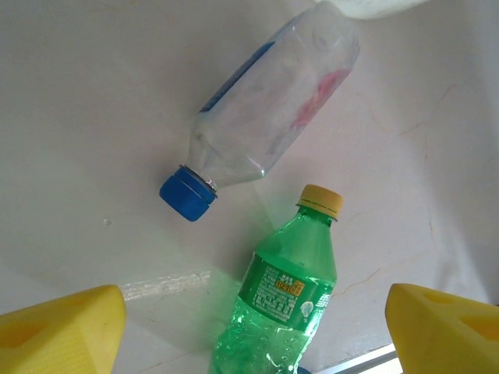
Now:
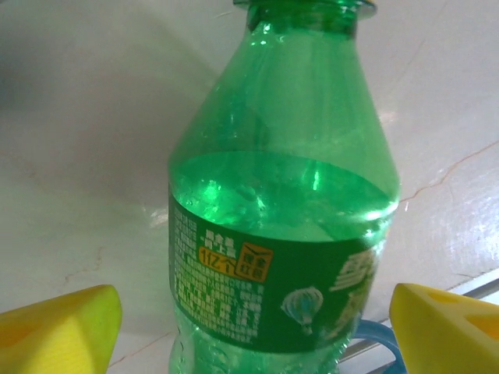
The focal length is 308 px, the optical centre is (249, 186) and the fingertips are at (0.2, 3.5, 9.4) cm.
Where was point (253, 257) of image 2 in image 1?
[297, 286]
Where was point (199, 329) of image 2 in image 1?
[264, 316]
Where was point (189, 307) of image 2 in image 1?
[261, 306]
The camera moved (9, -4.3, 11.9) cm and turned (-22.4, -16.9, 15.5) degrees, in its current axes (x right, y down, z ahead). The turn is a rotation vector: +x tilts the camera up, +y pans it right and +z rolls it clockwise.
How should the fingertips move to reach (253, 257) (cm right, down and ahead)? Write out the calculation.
Same point in image 1: (297, 286)
Lens distortion: small
With the camera's turn undone = (297, 286) rotated by (22.4, 16.9, -15.5) degrees = (404, 136)
Disparity in x = 404 − 253 = 151 px
Pixels from centre = 404 − 249 = 155 px
Depth = (focal length × move right − pixels from centre × move ahead) / disparity = (308 × 9 − 155 × 11.9) / 151 = (2772 − 1844.5) / 151 = 927.5 / 151 = 6.1 cm
Right of the camera = (x − centre x) × depth / focal length = (253 − 249) × 6.1 / 308 = 0.1 cm
Down from the camera = (y − centre y) × depth / focal length = (257 − 186) × 6.1 / 308 = 1.4 cm
From the fingertips = (right, down, depth) − fingertips = (0.1, 1.4, 6.1) − (0.2, 3.5, 9.4) = (-0.1, -2.1, -3.3) cm
If I closed now, would that point be between the fingertips? no
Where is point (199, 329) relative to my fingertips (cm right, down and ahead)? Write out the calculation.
Same point in image 1: (264, 316)
Lens distortion: small
With the camera's turn undone = (264, 316) rotated by (22.4, 16.9, -15.5) degrees = (373, 173)
Disparity in x = 373 − 199 = 174 px
Pixels from centre = 373 − 249 = 124 px
Depth = (focal length × move right − pixels from centre × move ahead) / disparity = (308 × 9 − 124 × 11.9) / 174 = (2772 − 1475.6) / 174 = 1296.4 / 174 = 7.5 cm
Right of the camera = (x − centre x) × depth / focal length = (199 − 249) × 7.5 / 308 = -1.2 cm
Down from the camera = (y − centre y) × depth / focal length = (329 − 186) × 7.5 / 308 = 3.5 cm
From the fingertips = (right, down, depth) − fingertips = (-1.2, 3.5, 7.5) − (0.2, 3.5, 9.4) = (-1.4, 0.0, -1.9) cm
If I closed now, would that point be between the fingertips? yes
